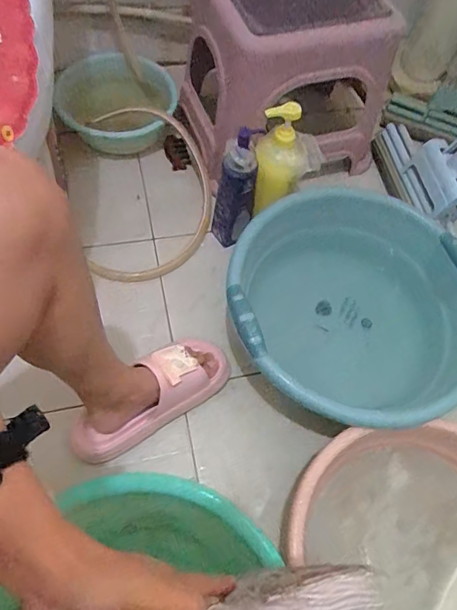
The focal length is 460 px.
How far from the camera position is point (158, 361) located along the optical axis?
646 millimetres

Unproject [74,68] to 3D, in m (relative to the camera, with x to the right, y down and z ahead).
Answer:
(-0.272, -0.418, 0.807)

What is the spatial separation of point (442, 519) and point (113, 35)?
0.93 metres

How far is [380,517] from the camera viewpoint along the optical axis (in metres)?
0.59

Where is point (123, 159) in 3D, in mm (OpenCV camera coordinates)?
(-194, -268, 844)

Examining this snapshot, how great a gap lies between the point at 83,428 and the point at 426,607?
0.49m

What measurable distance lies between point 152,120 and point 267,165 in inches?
10.11

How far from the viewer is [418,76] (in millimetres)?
961

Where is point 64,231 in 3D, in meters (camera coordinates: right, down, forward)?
(-0.124, -0.056, 0.344)

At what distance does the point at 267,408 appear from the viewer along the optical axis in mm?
711

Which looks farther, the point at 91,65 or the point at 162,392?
the point at 91,65

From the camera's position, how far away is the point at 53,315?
357 mm

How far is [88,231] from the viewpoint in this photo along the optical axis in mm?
785

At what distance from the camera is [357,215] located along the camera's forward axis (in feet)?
2.41

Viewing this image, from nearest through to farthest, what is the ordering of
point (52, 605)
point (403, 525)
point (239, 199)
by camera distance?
point (52, 605), point (403, 525), point (239, 199)

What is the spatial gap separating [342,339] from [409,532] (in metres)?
0.29

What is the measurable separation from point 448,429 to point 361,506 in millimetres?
156

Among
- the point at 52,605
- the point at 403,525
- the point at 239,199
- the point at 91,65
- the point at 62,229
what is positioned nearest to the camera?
the point at 52,605

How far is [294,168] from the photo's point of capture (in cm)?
71.5

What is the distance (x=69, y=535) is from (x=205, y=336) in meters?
0.52

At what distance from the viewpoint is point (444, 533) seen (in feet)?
1.93

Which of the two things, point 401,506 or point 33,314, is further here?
point 401,506

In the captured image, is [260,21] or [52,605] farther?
[260,21]
